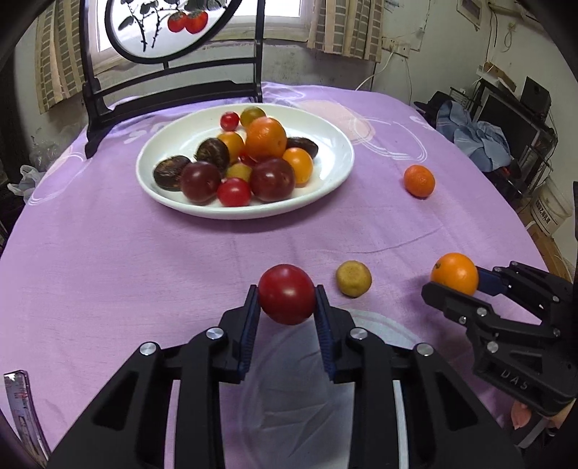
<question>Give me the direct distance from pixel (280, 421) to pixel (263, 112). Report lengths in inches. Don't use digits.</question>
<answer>fourteen inches</answer>
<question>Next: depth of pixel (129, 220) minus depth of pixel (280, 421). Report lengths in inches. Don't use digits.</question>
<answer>three inches</answer>
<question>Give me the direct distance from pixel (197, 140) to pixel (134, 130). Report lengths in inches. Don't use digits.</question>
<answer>seven inches</answer>
